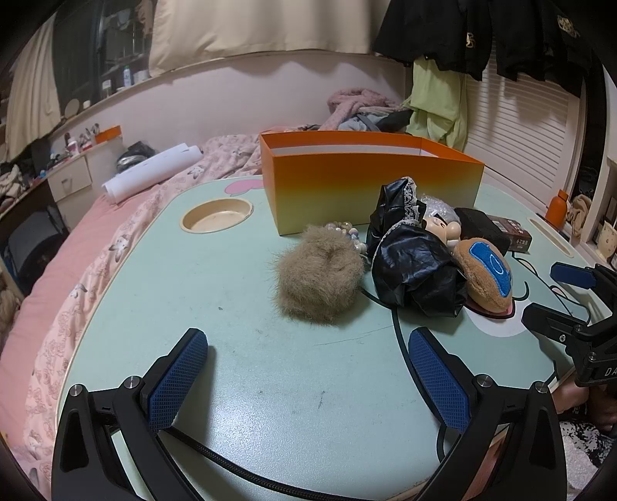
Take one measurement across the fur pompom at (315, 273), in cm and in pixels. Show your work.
True size: about 4.4 cm
Endpoints: (277, 263), (358, 286)
Size in the image = sqrt((358 - 277)^2 + (286 - 263)^2) = 84 px
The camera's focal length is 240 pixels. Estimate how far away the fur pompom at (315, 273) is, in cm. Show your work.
Depth = focal length * true size / size in the image = 240 * 4.4 / 84 = 12.6 cm
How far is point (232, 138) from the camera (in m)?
1.056
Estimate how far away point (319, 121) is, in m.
1.248
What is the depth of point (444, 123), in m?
0.832
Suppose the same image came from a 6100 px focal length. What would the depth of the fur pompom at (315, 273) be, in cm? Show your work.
Depth = focal length * true size / size in the image = 6100 * 4.4 / 84 = 319.5 cm
